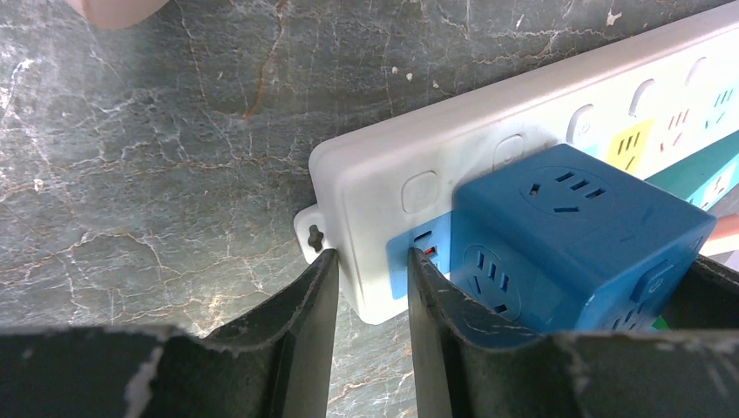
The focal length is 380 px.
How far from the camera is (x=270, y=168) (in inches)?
5.31

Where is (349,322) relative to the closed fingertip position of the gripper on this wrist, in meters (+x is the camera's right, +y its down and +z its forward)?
(-0.012, 0.041, 0.050)

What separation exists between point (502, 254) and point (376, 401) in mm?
178

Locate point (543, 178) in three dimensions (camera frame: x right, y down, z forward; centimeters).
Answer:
(6.2, -1.2, 13.9)

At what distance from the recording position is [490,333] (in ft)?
0.234

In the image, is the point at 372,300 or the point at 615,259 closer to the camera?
the point at 615,259

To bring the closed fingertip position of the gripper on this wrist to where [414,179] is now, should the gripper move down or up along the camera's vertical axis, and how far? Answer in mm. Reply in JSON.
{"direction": "up", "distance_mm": 29}

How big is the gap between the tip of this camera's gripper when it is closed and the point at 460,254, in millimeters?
36

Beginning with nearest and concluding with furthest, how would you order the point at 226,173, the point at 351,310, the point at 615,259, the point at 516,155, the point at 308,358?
the point at 308,358, the point at 615,259, the point at 226,173, the point at 516,155, the point at 351,310

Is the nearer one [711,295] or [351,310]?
[711,295]

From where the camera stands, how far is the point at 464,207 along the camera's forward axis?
14.0 centimetres

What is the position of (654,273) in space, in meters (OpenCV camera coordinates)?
(0.083, 0.019, 0.111)

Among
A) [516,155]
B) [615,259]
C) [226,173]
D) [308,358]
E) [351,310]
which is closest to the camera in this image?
[308,358]

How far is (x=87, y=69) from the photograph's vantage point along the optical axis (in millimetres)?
96

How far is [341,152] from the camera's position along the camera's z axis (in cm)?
12.5

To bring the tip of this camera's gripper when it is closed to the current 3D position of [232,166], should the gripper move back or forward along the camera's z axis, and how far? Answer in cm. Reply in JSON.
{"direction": "back", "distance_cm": 2.2}

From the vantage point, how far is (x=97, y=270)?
0.403ft

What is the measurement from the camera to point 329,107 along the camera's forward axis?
13.4cm

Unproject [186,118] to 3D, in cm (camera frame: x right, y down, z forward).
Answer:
(-5.7, -2.8, 11.3)

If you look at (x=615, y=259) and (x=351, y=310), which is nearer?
(x=615, y=259)

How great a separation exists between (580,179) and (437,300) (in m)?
0.081

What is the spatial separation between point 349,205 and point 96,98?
7.6cm

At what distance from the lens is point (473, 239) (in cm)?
14.1

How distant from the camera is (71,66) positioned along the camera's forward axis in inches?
3.73

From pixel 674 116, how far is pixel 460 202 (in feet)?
0.476

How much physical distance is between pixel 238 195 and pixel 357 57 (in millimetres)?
64

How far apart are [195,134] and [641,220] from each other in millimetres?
142
